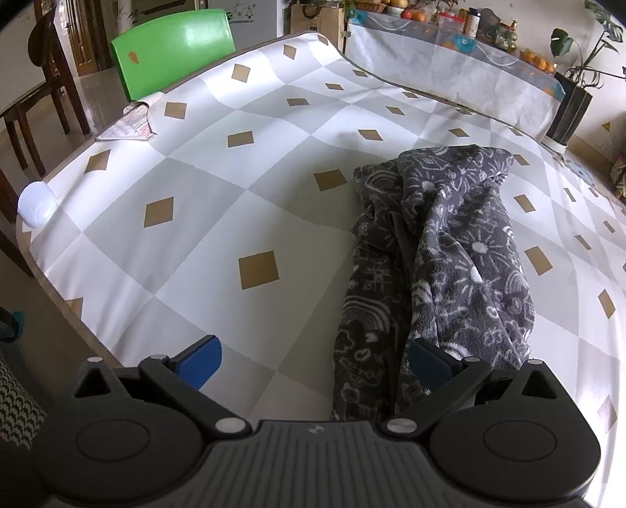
Is the point at (387,172) in front of the point at (353,296), as seen from the camera?
A. Yes
B. No
=> B. No
Depth of the point at (433,424) from the viewer?
A. 3 cm
B. 6 cm
C. 2 cm
=> B. 6 cm
What distance is the point at (420,304) from the camera at?
A. 11 cm
B. 22 cm
=> B. 22 cm
Estimate how far from the lens the point at (183,259) is.
A. 21 cm
B. 50 cm
C. 33 cm
=> C. 33 cm
